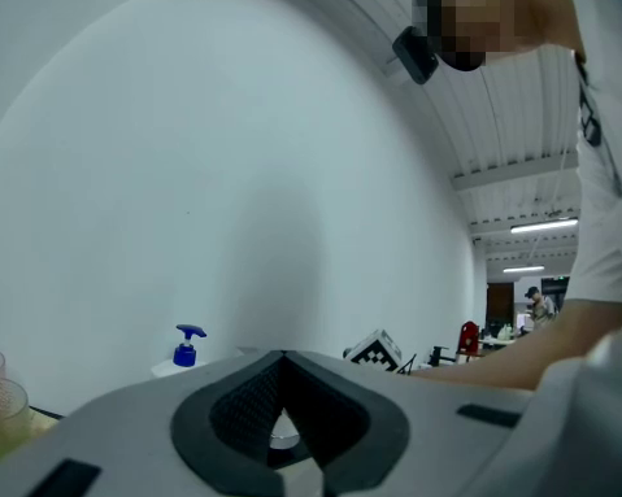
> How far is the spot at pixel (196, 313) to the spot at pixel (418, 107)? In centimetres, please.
229.8 cm
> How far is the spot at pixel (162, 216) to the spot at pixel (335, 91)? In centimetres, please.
76.4 cm
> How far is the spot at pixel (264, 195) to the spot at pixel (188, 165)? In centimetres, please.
16.1 cm
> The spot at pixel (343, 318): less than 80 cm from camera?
Yes
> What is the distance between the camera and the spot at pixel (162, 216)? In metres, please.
0.260 m
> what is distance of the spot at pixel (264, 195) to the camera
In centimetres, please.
39.6 cm
